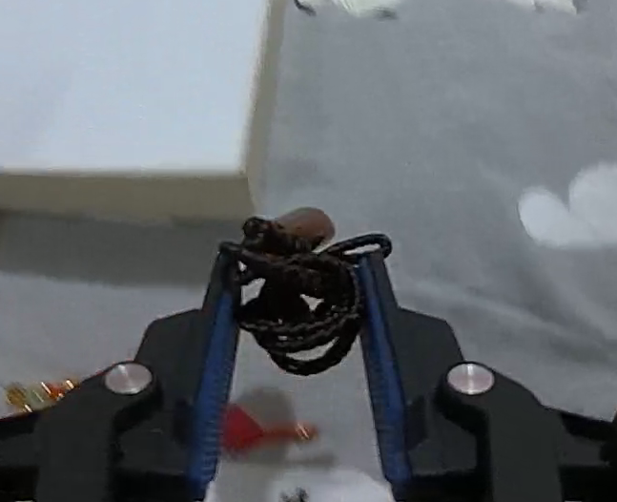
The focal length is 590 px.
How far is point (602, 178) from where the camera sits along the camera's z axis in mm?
212

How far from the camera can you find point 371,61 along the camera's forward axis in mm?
252

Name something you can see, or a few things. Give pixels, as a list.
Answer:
- brown stone pendant (304, 305)

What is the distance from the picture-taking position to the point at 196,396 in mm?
78

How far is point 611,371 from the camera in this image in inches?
7.08

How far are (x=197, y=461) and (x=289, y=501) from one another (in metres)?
0.118

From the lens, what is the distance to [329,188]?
0.224 meters

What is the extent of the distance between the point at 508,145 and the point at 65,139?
0.630ft

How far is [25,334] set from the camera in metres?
0.205

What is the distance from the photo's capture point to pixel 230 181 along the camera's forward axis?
0.195 meters

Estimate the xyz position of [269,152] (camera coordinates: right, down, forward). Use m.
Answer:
(-0.016, -0.040, 0.235)

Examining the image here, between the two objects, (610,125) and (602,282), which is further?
(610,125)

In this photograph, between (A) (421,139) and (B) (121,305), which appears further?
(A) (421,139)

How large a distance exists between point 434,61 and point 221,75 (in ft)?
0.317

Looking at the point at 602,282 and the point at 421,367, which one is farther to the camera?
the point at 602,282

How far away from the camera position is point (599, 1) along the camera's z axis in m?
0.254

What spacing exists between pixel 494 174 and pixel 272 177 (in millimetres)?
87

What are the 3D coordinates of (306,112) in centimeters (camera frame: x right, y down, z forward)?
(-0.1, -5.8, 24.3)
